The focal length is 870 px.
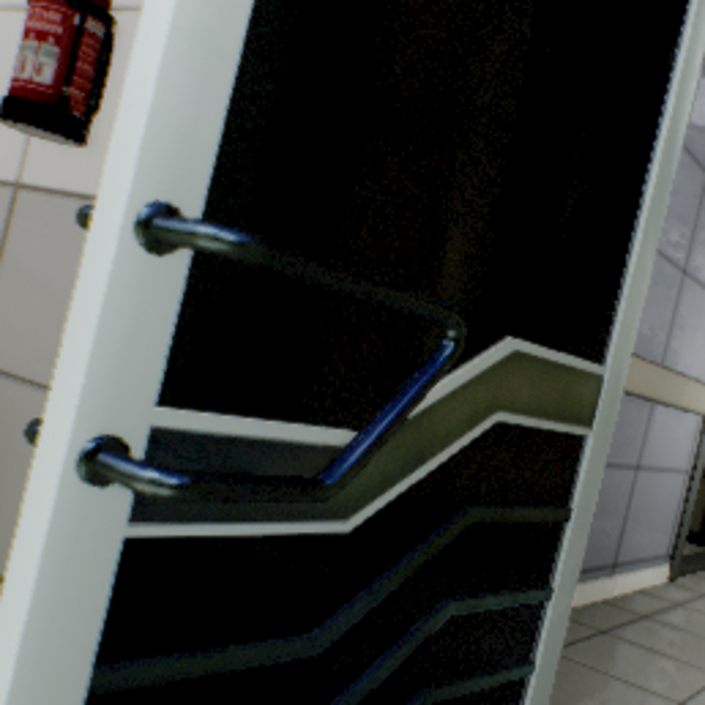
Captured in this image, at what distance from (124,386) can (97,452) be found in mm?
63

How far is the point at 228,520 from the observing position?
0.98 m

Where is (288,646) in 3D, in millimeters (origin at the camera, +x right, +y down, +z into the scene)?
(-66, 354, 1072)

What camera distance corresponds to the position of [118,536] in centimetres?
89

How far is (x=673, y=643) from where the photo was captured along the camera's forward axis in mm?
3394

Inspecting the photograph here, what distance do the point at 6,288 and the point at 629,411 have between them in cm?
251

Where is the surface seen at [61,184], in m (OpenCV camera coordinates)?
(-0.73, -0.44, 2.55)

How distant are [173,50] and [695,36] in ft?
3.49

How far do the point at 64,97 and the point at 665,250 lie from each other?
2.54 metres

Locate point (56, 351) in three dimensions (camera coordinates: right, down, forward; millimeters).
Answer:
(-724, 5, 2466)

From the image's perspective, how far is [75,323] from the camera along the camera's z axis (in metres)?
0.86

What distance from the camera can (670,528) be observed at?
461cm

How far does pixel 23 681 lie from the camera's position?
0.84 meters

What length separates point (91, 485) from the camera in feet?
2.79

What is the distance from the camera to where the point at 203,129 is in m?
0.87

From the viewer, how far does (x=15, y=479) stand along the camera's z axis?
2.49 meters
